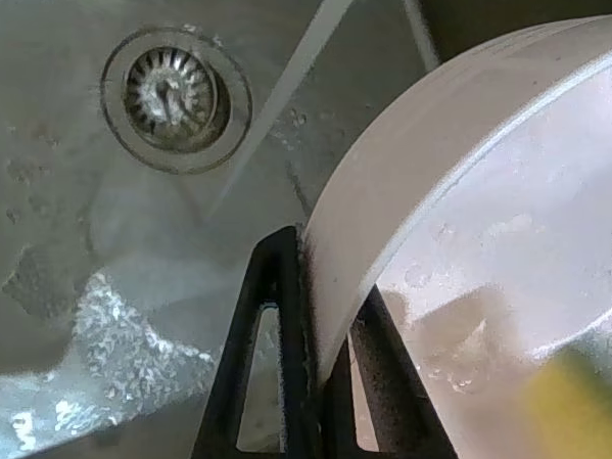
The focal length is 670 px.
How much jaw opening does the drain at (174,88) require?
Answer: about 11.8 cm
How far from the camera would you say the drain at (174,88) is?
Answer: about 51.8 cm
